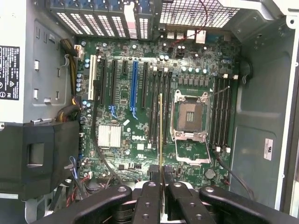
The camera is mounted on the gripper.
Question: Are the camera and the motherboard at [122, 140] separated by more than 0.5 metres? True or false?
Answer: False

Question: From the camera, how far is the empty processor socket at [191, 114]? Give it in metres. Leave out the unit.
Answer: 0.370

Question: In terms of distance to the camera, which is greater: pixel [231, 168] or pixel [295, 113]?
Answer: pixel [231, 168]

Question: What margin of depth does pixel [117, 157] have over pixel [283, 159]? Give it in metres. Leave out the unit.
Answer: 0.147

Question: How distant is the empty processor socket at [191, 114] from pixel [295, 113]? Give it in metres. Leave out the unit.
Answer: 0.175

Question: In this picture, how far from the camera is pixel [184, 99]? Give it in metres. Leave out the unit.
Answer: 0.369

